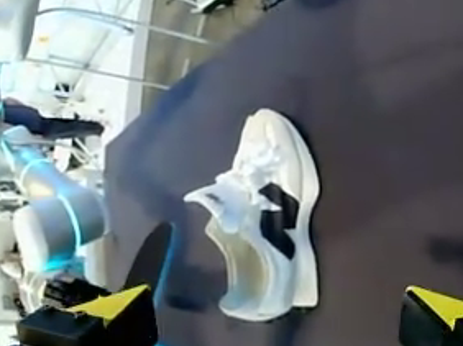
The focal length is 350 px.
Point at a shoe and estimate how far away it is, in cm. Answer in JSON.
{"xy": [258, 202], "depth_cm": 42.2}
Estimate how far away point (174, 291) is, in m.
0.71
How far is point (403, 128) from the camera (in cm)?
38.5
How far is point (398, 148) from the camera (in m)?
0.39
